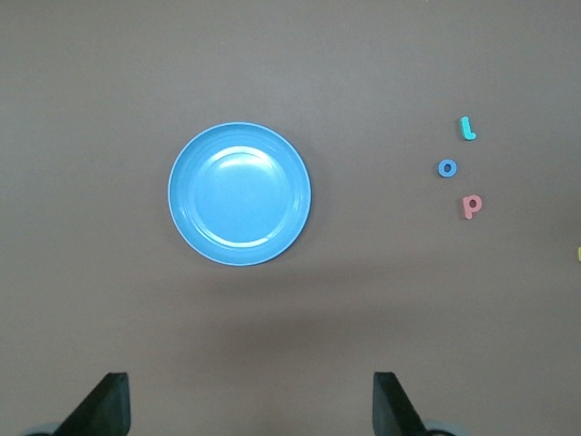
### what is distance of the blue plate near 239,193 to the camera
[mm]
586

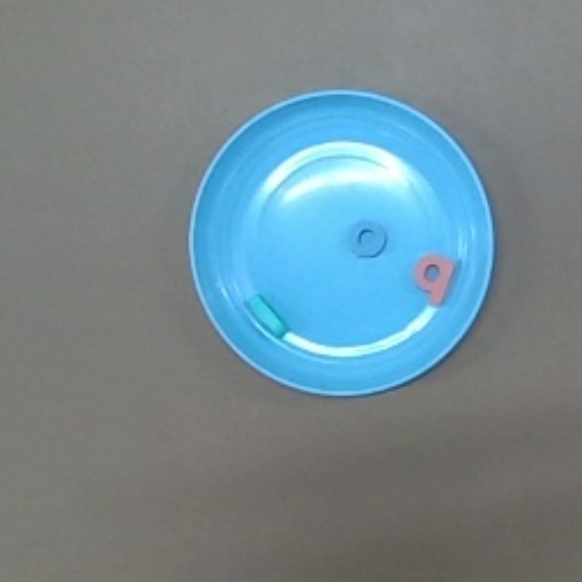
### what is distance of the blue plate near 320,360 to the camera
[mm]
598

